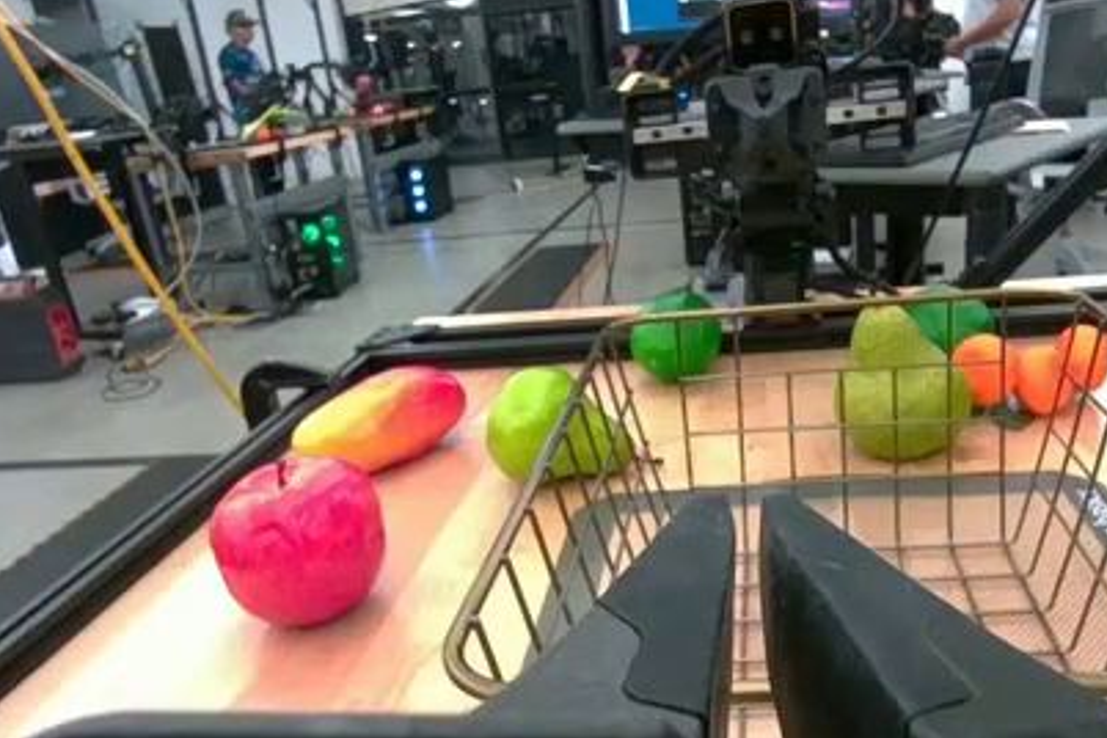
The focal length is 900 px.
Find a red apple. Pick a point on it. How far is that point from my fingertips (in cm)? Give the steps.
Where the fingertips would meet: at (745, 547), depth ≈ 11.0 cm
Red apple: at (298, 530), depth ≈ 39.7 cm
Ahead = object depth - fingertip depth = 39.7 - 11.0 = 28.7 cm
Right of the fingertips ≈ -17.3 cm
Down from the fingertips ≈ 4.3 cm
Straight-line distance = √(ahead² + right² + down²) = √(28.7² + (-17.3)² + 4.3²) = 33.8 cm
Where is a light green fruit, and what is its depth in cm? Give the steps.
Position in the image: (904, 397)
Opposite edges: (852, 348), (943, 447)
Span in the image = √((943 - 852)² + (447 - 348)²) = 134 px
Physical span ≈ 8.0 cm
Distance = focal length × physical span / span in the image = 900 × 8.0 / 134 = 53.7 cm
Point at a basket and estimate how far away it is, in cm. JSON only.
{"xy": [1020, 521], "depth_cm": 45.1}
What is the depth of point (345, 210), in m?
4.836
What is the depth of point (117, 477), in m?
2.722
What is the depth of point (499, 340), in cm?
79.6
